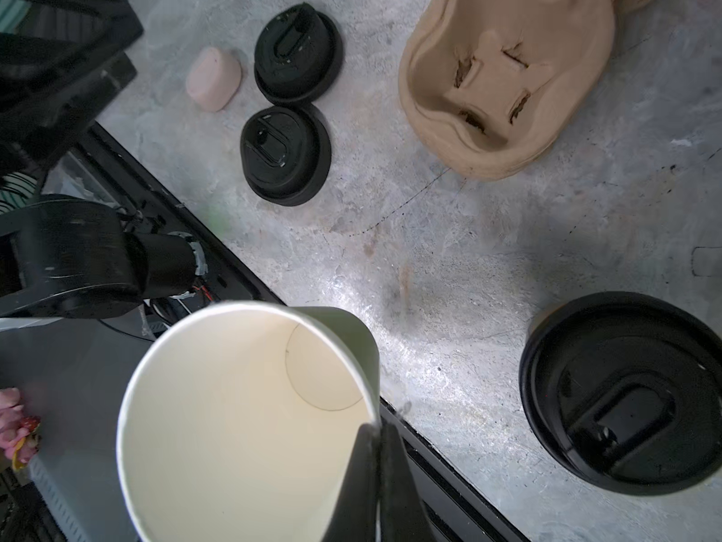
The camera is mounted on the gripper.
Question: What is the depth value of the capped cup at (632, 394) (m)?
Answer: 0.126 meters

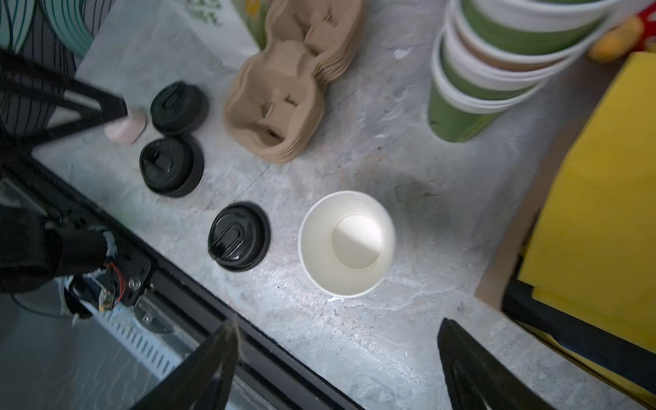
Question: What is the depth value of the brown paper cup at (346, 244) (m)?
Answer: 0.291 meters

